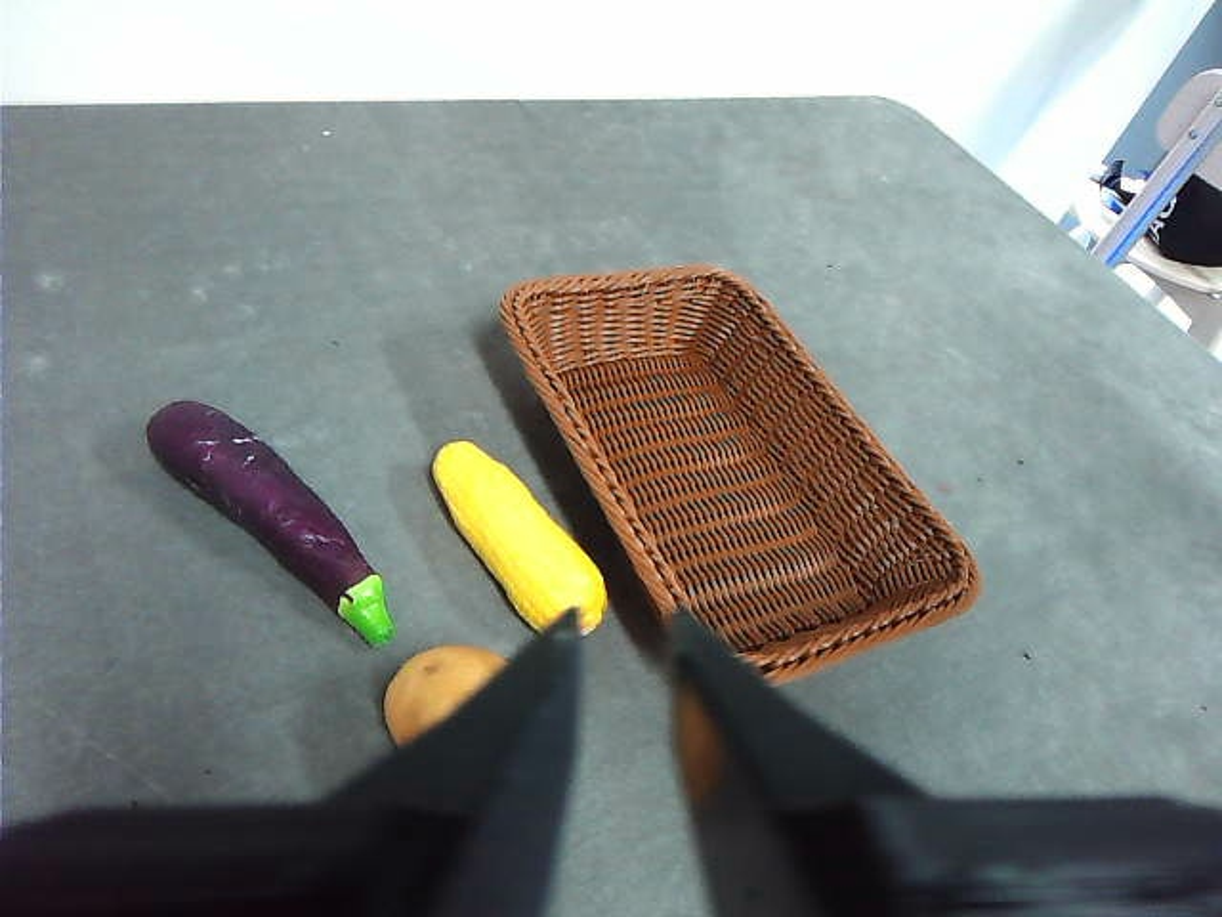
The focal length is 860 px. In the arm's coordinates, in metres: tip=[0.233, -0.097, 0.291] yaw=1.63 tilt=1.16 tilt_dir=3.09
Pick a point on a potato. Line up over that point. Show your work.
Potato: pixel (442, 690)
Spot straight below the gripper: below the picture
Error right in the picture: about -0.022 m
Error up in the picture: about 0.116 m
Picture right, in the arm's axes = (cos(yaw), sin(yaw)) = (cos(1.63), sin(1.63)) = (-0.059, 0.998)
Picture up, in the arm's axes = (-sin(yaw), cos(yaw)) = (-0.998, -0.059)
Move = error right * picture right + error up * picture up = -0.022 * (-0.059, 0.998) + 0.116 * (-0.998, -0.059) = (-0.114, -0.029) m
Goal = tip + move = (0.233, -0.097) + (-0.114, -0.029) = (0.119, -0.126) m
Distance to move = sqrt((-0.114)^2 + (-0.029)^2) = 0.118 m
Already lined up (within 0.02 m)? 0.118 >= 0.02, so no
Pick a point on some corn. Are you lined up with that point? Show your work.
Corn: pixel (518, 537)
Spot straight below the gripper: below the picture
Error right in the picture: about 0.004 m
Error up in the picture: about 0.213 m
Picture right, in the arm's axes = (cos(yaw), sin(yaw)) = (cos(1.63), sin(1.63)) = (-0.059, 0.998)
Picture up, in the arm's axes = (-sin(yaw), cos(yaw)) = (-0.998, -0.059)
Move = error right * picture right + error up * picture up = 0.004 * (-0.059, 0.998) + 0.213 * (-0.998, -0.059) = (-0.213, -0.009) m
Goal = tip + move = (0.233, -0.097) + (-0.213, -0.009) = (0.020, -0.106) m
Distance to move = sqrt((-0.213)^2 + (-0.009)^2) = 0.213 m
Lined up (within 0.02 m)? 0.213 >= 0.02, so no
